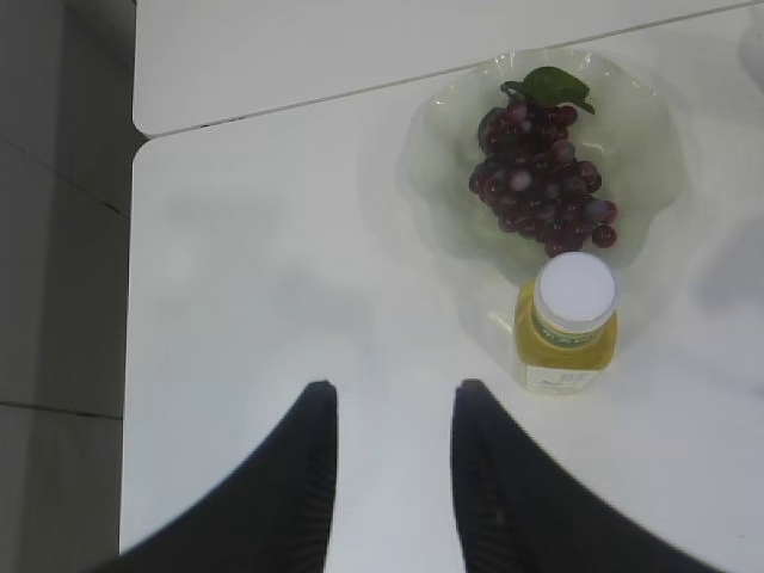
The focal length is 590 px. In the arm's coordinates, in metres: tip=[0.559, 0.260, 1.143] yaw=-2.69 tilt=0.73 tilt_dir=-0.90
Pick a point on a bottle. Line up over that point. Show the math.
Bottle: pixel (566, 321)
Where the gripper would land: (475, 466)
Gap right in the image ≈ 0.057 m
Gap up in the image ≈ 0.066 m
Image right, in the arm's axes = (cos(yaw), sin(yaw)) = (cos(-2.69), sin(-2.69)) = (-0.900, -0.436)
Image up, in the arm's axes = (-sin(yaw), cos(yaw)) = (0.436, -0.900)
Move = gap right × image right + gap up × image up = 0.057 × (-0.900, -0.436) + 0.066 × (0.436, -0.900) = (-0.023, -0.084) m
New position = tip + move = (0.559, 0.260) + (-0.023, -0.084) = (0.536, 0.176) m
Distance to move = √((-0.023)² + (-0.084)²) = 0.087 m
Lined up already (within 0.02 m)? 0.087 ≥ 0.02, so no
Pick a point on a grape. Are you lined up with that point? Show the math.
Grape: pixel (603, 238)
Where the gripper would land: (475, 466)
Gap right in the image ≈ 0.110 m
Gap up in the image ≈ 0.172 m
Image right, in the arm's axes = (cos(yaw), sin(yaw)) = (cos(-2.69), sin(-2.69)) = (-0.900, -0.436)
Image up, in the arm's axes = (-sin(yaw), cos(yaw)) = (0.436, -0.900)
Move = gap right × image right + gap up × image up = 0.110 × (-0.900, -0.436) + 0.172 × (0.436, -0.900) = (-0.024, -0.203) m
New position = tip + move = (0.559, 0.260) + (-0.024, -0.203) = (0.535, 0.057) m
Distance to move = √((-0.024)² + (-0.203)²) = 0.204 m
Lined up (within 0.02 m)? 0.204 ≥ 0.02, so no
